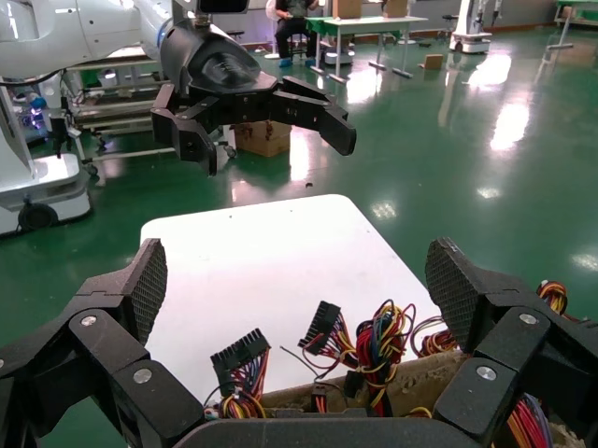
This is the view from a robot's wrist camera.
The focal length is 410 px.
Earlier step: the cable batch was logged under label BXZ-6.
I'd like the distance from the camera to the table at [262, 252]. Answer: 95 cm
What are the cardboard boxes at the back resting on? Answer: A table with a green edge
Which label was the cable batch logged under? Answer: The cable batch was logged under label BXZ-6.
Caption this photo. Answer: Robot grippers above bundled cables in a workshop
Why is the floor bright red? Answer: The floor is actually green, not red.
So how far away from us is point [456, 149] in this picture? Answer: 331 cm
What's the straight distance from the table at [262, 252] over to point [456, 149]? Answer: 278 cm
